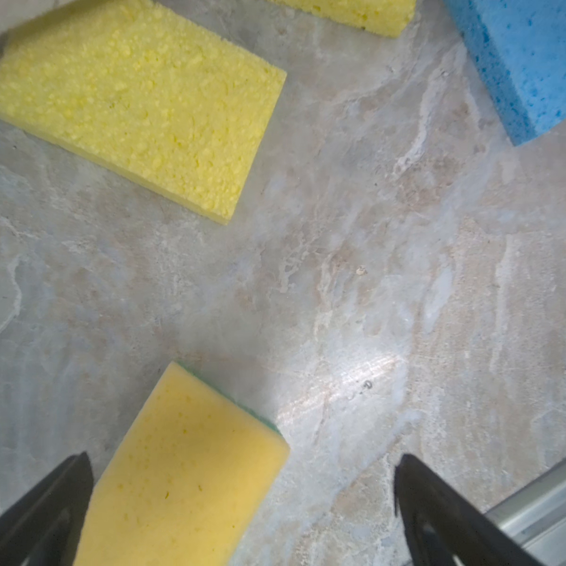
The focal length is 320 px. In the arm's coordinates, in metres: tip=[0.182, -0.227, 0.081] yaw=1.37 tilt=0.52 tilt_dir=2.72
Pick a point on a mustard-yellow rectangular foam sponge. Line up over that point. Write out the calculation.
Mustard-yellow rectangular foam sponge: at (181, 488)
Where the gripper would land: (228, 407)
Error right in the image ≈ -0.021 m
Error up in the image ≈ -0.033 m
Image right, in the arm's axes = (cos(yaw), sin(yaw)) = (cos(1.37), sin(1.37)) = (0.199, 0.980)
Image up, in the arm's axes = (-sin(yaw), cos(yaw)) = (-0.980, 0.199)
Move = error right * image right + error up * image up = -0.021 * (0.199, 0.980) + (-0.033) * (-0.980, 0.199) = (0.028, -0.027) m
New position = tip + move = (0.182, -0.227) + (0.028, -0.027) = (0.210, -0.254) m
Length of the move = sqrt(0.028^2 + (-0.027)^2) = 0.039 m
Lined up to begin with (within 0.02 m)? 0.039 >= 0.02, so no
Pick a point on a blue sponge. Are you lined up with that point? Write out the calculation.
Blue sponge: at (546, 52)
Where the gripper would land: (228, 407)
Error right in the image ≈ 0.186 m
Error up in the image ≈ 0.181 m
Image right, in the arm's axes = (cos(yaw), sin(yaw)) = (cos(1.37), sin(1.37)) = (0.199, 0.980)
Image up, in the arm's axes = (-sin(yaw), cos(yaw)) = (-0.980, 0.199)
Move = error right * image right + error up * image up = 0.186 * (0.199, 0.980) + 0.181 * (-0.980, 0.199) = (-0.140, 0.218) m
New position = tip + move = (0.182, -0.227) + (-0.140, 0.218) = (0.042, -0.009) m
Length of the move = sqrt((-0.140)^2 + 0.218^2) = 0.259 m
Lined up (within 0.02 m)? 0.259 >= 0.02, so no
